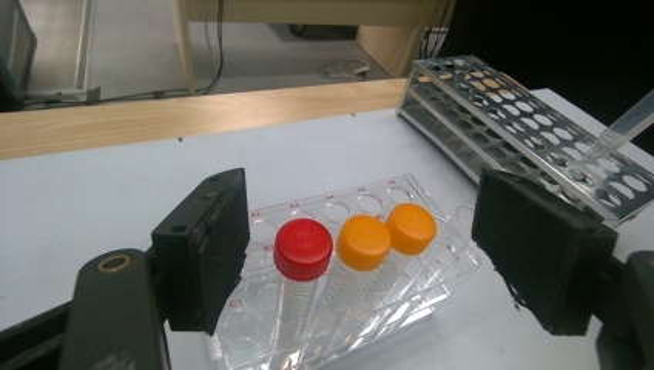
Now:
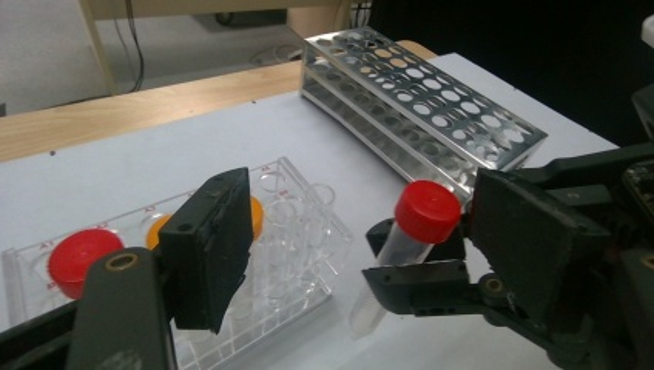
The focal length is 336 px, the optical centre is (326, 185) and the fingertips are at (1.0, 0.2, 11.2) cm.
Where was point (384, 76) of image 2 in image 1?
[492, 105]
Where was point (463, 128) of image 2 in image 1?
[578, 168]
